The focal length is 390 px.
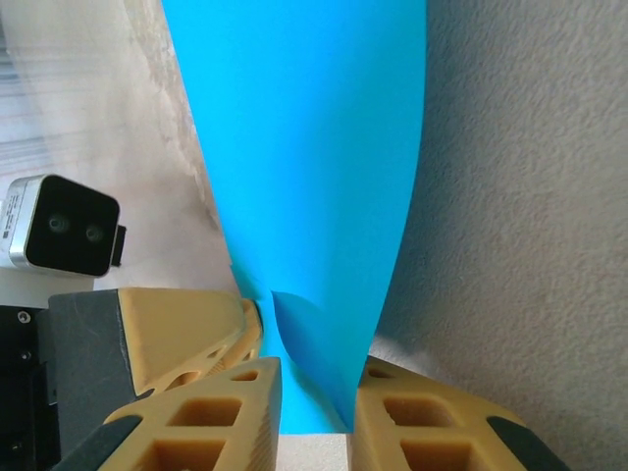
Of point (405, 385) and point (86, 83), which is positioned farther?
point (86, 83)

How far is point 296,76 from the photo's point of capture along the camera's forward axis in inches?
3.07

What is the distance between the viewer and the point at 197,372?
0.412ft

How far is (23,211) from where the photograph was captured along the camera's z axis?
165 mm

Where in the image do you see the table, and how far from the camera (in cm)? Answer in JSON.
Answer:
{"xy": [529, 196], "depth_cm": 6.1}

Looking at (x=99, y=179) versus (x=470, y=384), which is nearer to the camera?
(x=470, y=384)

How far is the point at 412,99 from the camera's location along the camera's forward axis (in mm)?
65

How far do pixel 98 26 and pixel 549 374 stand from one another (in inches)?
9.54

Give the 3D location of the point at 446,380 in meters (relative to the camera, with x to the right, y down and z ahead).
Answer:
(0.031, 0.033, 0.087)

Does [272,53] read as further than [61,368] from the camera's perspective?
No

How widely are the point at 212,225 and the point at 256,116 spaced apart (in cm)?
8.3

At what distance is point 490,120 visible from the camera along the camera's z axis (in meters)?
0.062

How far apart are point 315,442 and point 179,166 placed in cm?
13.1

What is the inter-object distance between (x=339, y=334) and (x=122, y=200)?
0.826 ft

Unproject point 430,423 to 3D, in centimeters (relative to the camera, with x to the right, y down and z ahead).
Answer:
(2.2, 3.6, 7.3)

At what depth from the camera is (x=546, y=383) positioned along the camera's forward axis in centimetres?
6.9

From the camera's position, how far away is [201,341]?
123 mm

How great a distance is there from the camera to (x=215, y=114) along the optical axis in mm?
102
